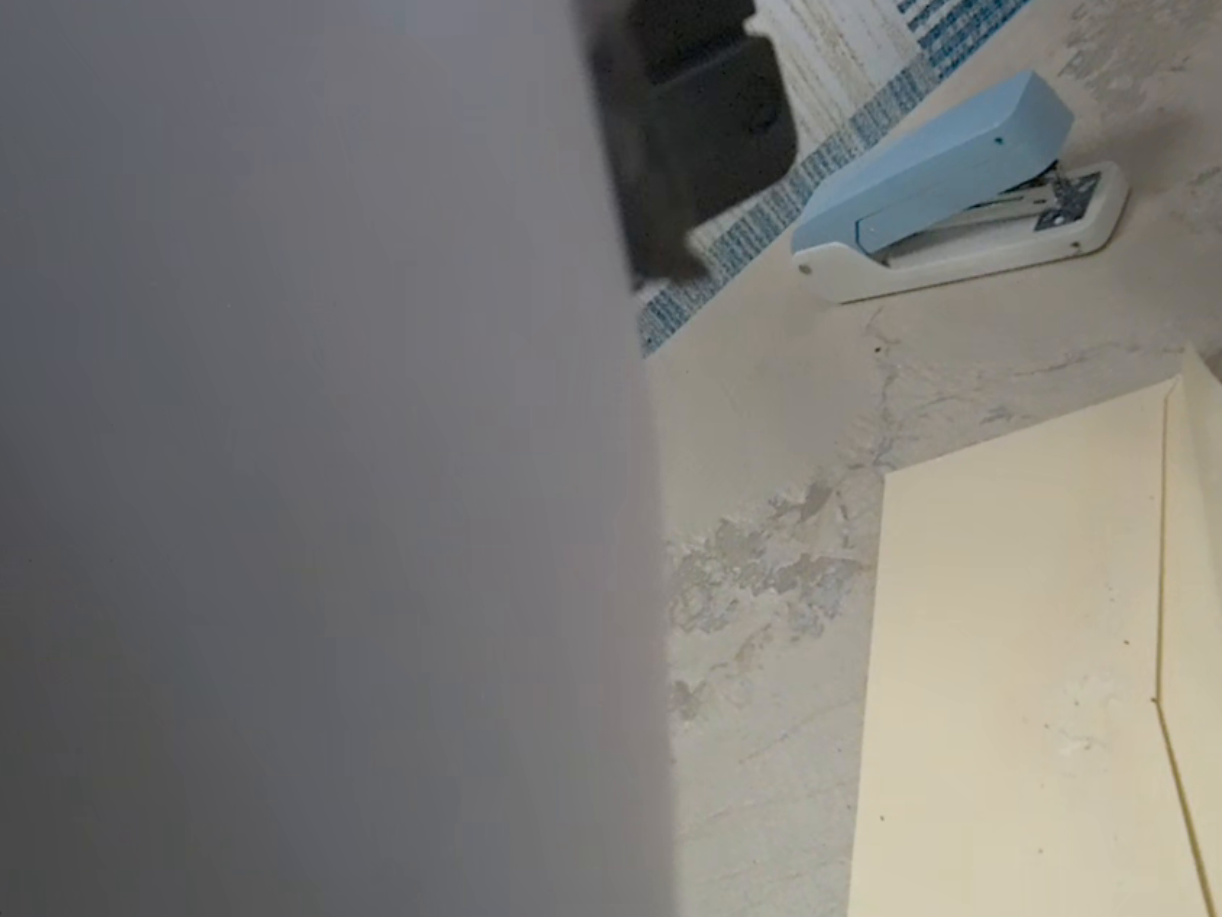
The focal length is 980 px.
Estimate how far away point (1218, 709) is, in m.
0.25
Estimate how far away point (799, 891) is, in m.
0.31
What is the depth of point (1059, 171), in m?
0.41
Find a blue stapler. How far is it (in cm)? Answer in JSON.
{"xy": [962, 202], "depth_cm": 41.4}
